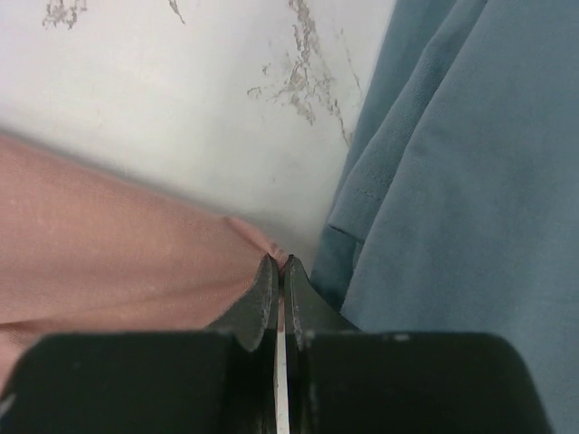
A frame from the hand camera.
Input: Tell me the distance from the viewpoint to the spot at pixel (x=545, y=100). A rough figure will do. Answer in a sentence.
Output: The camera sees the spot at pixel (x=545, y=100) at a depth of 11 centimetres.
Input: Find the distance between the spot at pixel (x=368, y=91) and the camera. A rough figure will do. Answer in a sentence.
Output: From where the picture was taken, the spot at pixel (x=368, y=91) is about 17 centimetres away.
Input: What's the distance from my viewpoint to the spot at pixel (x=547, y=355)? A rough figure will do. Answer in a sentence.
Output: The z-distance from the camera to the spot at pixel (x=547, y=355) is 11 centimetres.
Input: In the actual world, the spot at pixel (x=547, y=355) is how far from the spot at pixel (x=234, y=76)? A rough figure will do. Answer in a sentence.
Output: The distance separating the spot at pixel (x=547, y=355) and the spot at pixel (x=234, y=76) is roughly 16 centimetres.
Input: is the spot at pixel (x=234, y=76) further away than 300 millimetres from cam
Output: nope
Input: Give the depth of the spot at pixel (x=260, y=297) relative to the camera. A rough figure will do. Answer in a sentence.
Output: The camera sees the spot at pixel (x=260, y=297) at a depth of 10 centimetres.
